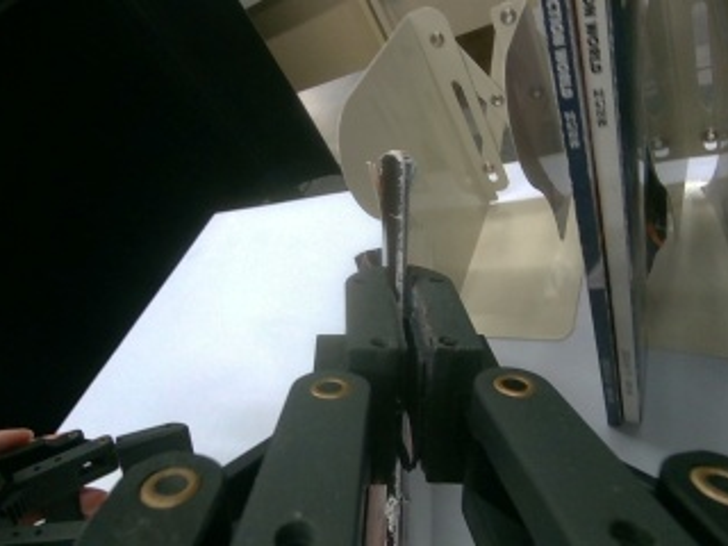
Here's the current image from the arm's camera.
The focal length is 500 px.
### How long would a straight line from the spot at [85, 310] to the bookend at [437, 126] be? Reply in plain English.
Straight line: 1240 millimeters.

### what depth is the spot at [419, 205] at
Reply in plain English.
Roughly 335 millimeters.

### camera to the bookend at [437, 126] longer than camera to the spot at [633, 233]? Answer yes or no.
Yes

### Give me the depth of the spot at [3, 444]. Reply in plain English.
It's roughly 275 millimeters from the lens.

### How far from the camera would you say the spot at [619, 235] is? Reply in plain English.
Roughly 166 millimeters from the viewpoint.

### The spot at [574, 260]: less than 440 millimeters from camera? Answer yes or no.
Yes

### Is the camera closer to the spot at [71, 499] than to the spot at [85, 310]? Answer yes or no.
Yes

